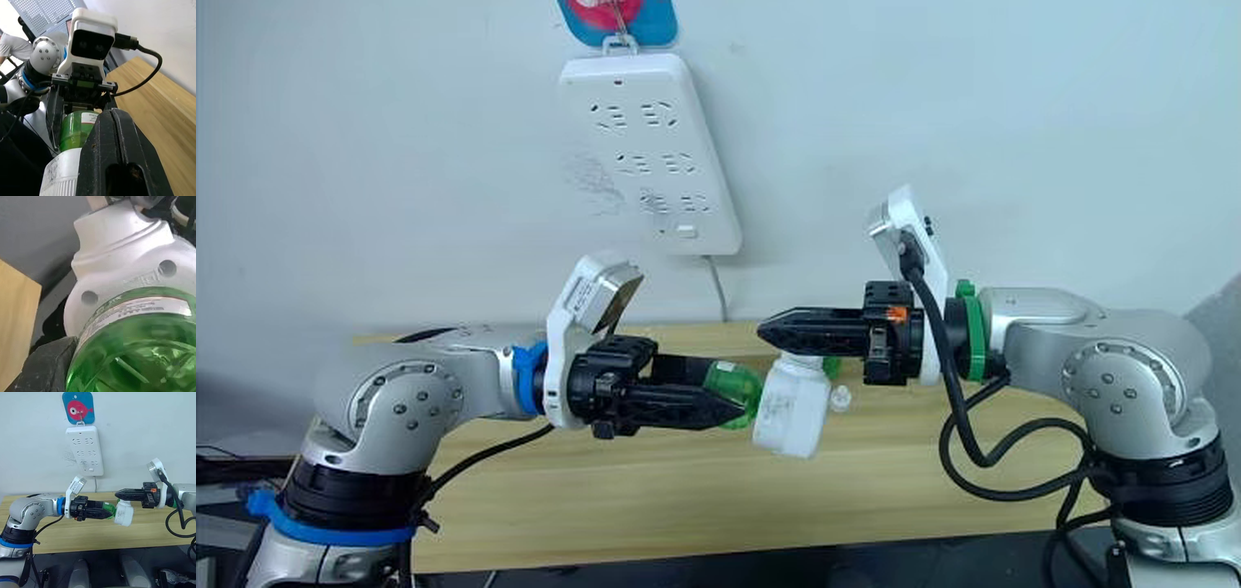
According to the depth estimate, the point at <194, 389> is seventy-seven millimetres from the camera.
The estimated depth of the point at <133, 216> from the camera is one hundred twenty millimetres.
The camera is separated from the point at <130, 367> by seventy-eight millimetres.
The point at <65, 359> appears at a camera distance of eighty-five millimetres.
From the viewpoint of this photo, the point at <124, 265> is one hundred twenty-four millimetres away.
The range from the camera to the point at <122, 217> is one hundred twenty millimetres.
